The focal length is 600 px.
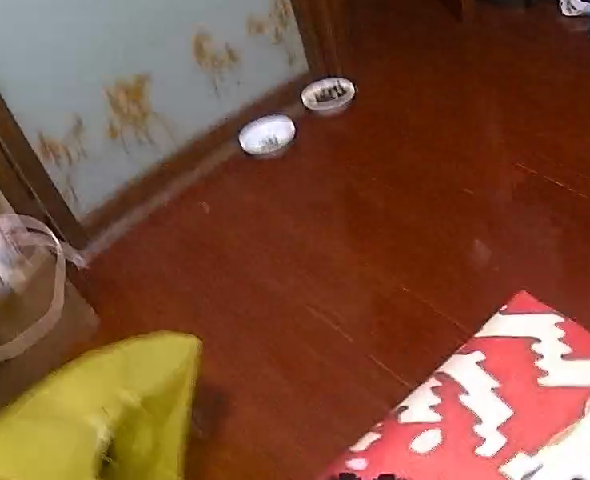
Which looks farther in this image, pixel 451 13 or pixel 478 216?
pixel 451 13

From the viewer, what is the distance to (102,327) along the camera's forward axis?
1.03 m

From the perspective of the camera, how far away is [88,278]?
114.9 cm

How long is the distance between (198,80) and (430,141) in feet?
1.70

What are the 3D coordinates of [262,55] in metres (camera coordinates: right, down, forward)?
(-0.082, -0.432, 1.343)

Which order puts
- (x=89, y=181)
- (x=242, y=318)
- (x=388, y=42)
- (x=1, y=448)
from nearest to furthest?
(x=1, y=448) → (x=242, y=318) → (x=89, y=181) → (x=388, y=42)

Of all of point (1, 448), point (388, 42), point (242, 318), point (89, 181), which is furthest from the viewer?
point (388, 42)

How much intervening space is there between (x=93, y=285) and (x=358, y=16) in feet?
3.73

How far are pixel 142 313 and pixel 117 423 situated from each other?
0.40m

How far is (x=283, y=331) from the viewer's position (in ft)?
2.99

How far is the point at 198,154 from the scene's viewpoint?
133.8 centimetres

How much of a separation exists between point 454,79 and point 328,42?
307 mm

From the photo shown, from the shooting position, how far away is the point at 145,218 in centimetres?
123.8

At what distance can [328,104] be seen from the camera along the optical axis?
4.464 feet

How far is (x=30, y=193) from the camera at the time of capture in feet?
3.69

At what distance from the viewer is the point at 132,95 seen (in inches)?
46.79

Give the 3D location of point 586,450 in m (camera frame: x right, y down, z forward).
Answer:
(0.100, 0.070, 0.176)

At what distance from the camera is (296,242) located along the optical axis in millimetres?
1048

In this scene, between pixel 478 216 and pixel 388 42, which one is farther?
pixel 388 42

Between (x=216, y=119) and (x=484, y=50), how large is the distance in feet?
2.25

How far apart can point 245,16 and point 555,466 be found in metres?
1.25

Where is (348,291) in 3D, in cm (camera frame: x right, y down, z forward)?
(8.5, 8.1, 93.3)
